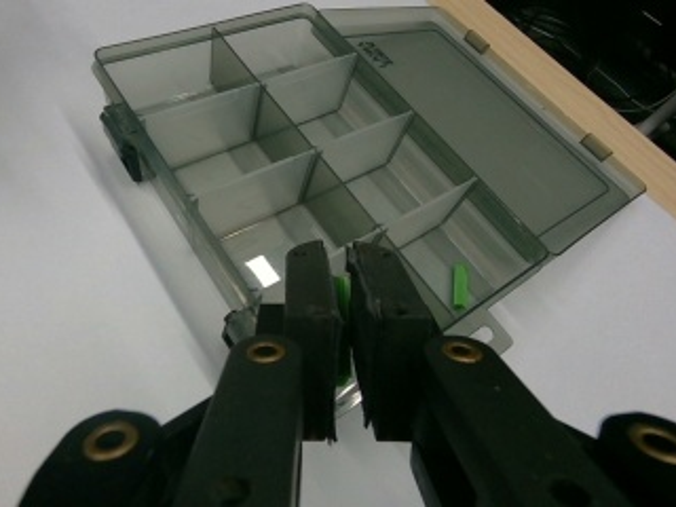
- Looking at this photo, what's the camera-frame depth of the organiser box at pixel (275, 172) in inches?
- 8.0 inches
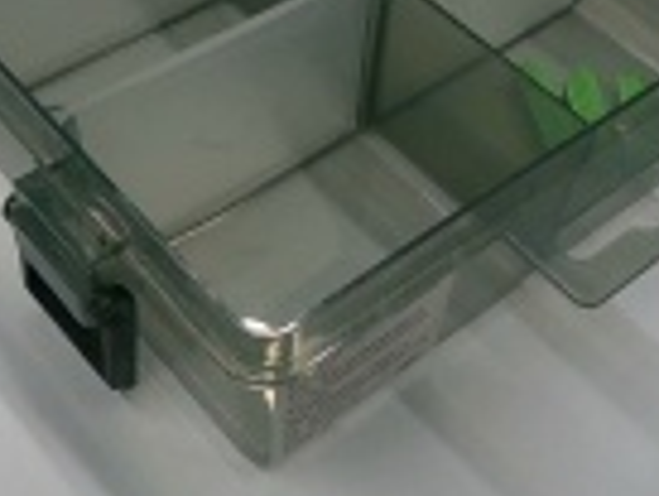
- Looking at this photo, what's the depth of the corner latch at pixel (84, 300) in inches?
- 6.0 inches
